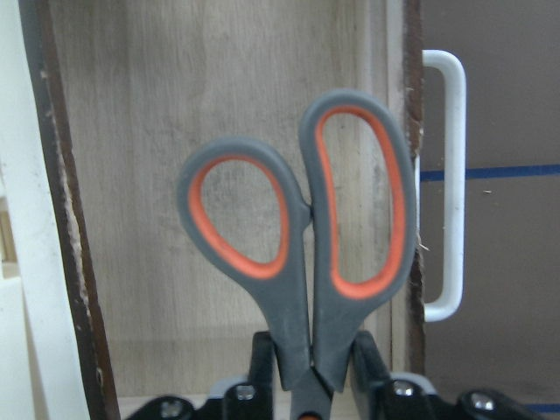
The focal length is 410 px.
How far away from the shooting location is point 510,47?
368 mm

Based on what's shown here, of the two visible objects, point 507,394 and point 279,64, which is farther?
point 507,394

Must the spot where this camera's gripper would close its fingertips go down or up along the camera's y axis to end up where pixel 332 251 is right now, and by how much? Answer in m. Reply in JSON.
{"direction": "up", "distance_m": 0.044}

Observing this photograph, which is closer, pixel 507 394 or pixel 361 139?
pixel 361 139

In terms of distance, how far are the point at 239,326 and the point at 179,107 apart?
0.158m

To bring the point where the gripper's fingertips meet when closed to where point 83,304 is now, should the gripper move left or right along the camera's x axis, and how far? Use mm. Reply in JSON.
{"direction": "left", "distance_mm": 110}

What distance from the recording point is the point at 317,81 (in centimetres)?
27.1

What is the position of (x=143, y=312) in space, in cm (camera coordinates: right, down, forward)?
(-9.8, 7.2, 28.8)

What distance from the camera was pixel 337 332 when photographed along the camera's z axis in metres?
0.143

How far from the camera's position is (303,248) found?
0.143m

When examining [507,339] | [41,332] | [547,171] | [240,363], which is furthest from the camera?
[507,339]

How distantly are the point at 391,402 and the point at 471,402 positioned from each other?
0.065 feet

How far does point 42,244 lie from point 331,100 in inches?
5.74

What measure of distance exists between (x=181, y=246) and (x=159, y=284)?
32 mm

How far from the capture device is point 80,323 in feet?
0.659

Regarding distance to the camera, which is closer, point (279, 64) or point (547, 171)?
point (279, 64)

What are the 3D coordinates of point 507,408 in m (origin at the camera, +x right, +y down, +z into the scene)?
(0.057, 0.049, 0.101)

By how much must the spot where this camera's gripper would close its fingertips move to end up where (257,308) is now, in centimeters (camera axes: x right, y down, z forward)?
(-2.9, 1.1, 12.8)

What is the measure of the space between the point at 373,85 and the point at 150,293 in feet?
0.662

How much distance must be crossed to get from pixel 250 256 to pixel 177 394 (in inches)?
4.59

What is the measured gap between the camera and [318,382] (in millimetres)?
149

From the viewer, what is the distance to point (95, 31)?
0.264 metres

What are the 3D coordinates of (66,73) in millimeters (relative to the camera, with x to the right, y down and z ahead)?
(-141, -91, 266)

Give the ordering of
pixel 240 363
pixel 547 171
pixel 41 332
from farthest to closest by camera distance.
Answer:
pixel 547 171 → pixel 240 363 → pixel 41 332

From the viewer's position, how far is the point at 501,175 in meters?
0.384

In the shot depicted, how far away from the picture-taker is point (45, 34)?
0.623 ft

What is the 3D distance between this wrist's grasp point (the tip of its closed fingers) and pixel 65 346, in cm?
12.2
